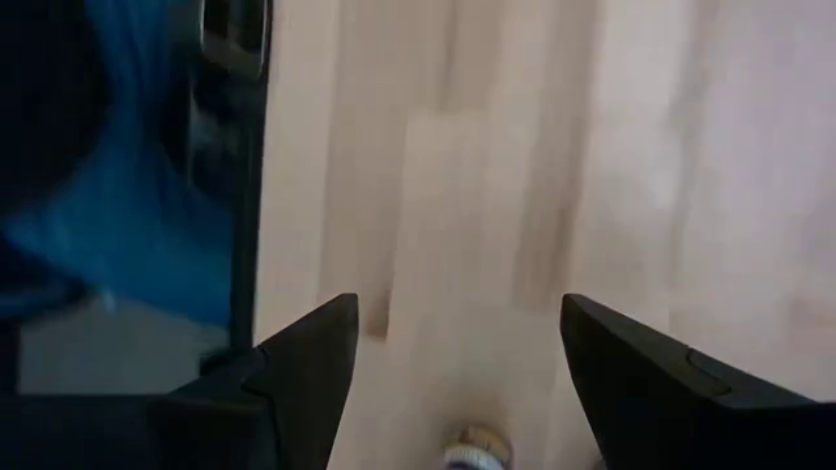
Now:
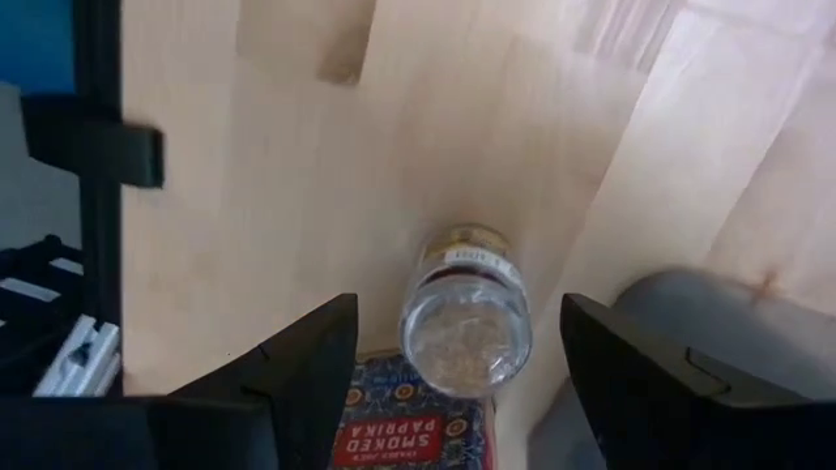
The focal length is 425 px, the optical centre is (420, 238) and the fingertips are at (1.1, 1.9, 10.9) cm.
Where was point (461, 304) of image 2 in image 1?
out of view
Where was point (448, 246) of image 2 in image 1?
[449, 444]
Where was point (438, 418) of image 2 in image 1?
out of view
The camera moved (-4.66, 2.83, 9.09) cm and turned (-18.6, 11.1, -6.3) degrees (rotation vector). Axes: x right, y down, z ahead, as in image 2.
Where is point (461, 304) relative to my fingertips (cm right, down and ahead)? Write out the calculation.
In image 1: out of view, so can't triangulate
Depth by eye ≈ 12.0 cm
Right of the camera = (x - centre x) · depth / focal length = (461 - 420) · 12.0 / 425 = 1.2 cm
Down from the camera = (y - centre y) · depth / focal length = (304 - 238) · 12.0 / 425 = 1.9 cm
From the fingertips = (right, down, depth) - fingertips = (1.2, 1.9, 12.0) - (1.1, 1.9, 10.9) = (0.1, 0.0, 1.1) cm
Would closing now pinch that exact spot? maybe
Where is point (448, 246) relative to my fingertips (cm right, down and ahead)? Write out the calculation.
In image 1: (449, 444)
Lens distortion: small
Corrected for the turn = (449, 444) rotated by (18.6, -11.1, 6.3) degrees = (353, 291)
Shift in x = 353 - 448 = -95 px
Pixels from centre = 353 - 420 = -67 px
Depth = (focal length · move right - pixels from centre · move ahead) / shift = (425 · (-4.66) - (-67) · 9.09) / (-95) = (-1980.5 - (-609.03)) / (-95) = -1371.47 / (-95) = 14.4 cm
Right of the camera = (x - centre x) · depth / focal length = (448 - 420) · 14.4 / 425 = 0.9 cm
Down from the camera = (y - centre y) · depth / focal length = (246 - 238) · 14.4 / 425 = 0.3 cm
From the fingertips = (right, down, depth) - fingertips = (0.9, 0.3, 14.4) - (1.1, 1.9, 10.9) = (-0.2, -1.6, 3.5) cm
Would closing now pinch that exact spot? no
